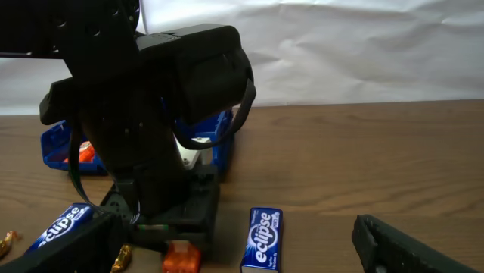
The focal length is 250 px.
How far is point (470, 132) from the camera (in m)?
0.44
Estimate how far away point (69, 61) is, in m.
0.13
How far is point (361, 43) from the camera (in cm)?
52.0
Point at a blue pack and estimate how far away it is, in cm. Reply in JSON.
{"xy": [261, 258], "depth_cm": 24.3}
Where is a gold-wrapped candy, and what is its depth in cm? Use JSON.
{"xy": [12, 236], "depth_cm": 31.7}
